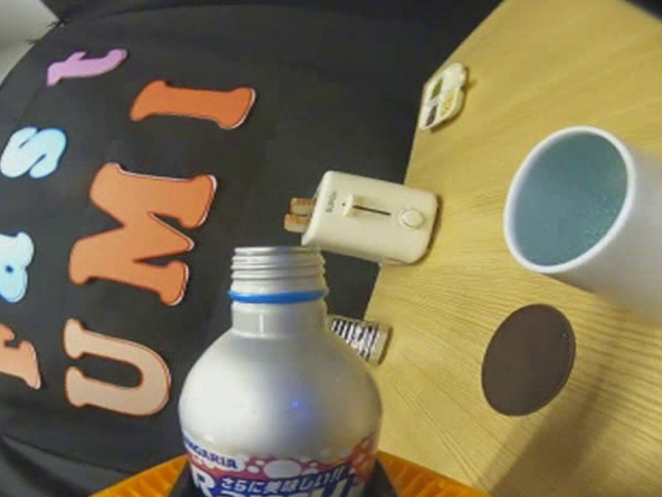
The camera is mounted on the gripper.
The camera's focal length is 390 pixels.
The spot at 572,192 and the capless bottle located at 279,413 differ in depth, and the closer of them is the capless bottle located at 279,413.
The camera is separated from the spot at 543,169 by 126 mm.
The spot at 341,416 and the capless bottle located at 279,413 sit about 18 mm from each other.
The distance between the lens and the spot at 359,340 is 487 mm.
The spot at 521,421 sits 191 mm from the camera.
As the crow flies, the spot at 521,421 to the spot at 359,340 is 307 mm.
